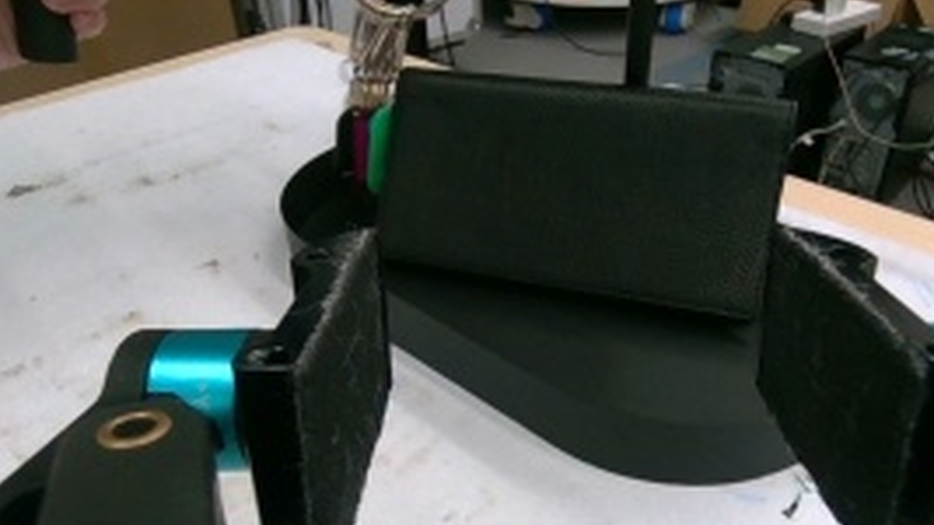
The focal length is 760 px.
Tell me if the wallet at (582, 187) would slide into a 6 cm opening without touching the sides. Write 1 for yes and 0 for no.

0

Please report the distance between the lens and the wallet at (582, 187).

around 34.3 cm

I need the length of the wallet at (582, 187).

around 18.2 cm

